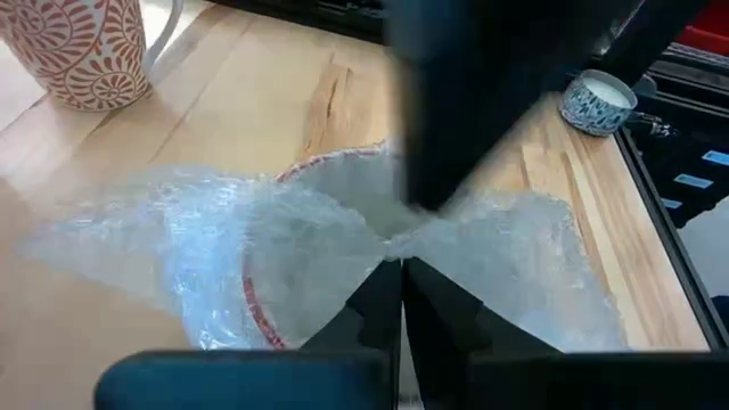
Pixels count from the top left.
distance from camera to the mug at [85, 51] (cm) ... 23
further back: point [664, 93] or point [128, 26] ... point [664, 93]
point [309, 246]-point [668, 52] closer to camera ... point [309, 246]
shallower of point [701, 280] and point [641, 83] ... point [701, 280]
